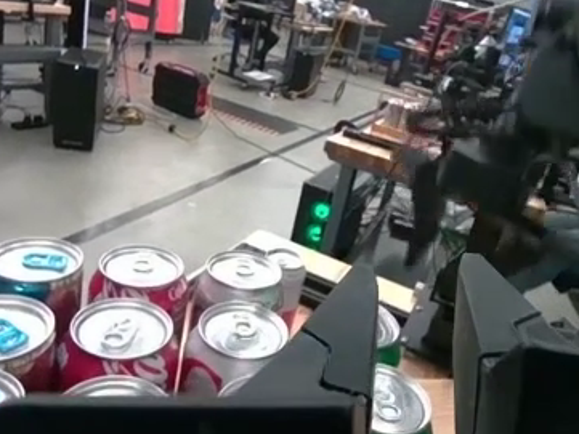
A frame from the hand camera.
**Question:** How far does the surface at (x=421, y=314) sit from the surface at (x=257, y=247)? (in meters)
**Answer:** about 0.310 meters

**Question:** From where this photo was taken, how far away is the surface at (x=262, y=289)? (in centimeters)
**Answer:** about 36.7 centimeters

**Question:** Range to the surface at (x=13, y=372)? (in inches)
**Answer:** about 10.0 inches

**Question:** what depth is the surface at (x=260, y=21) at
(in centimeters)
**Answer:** about 556.1 centimeters

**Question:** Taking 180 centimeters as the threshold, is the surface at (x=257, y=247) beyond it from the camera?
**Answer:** no

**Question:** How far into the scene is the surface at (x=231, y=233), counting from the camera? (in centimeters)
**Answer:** about 298.6 centimeters

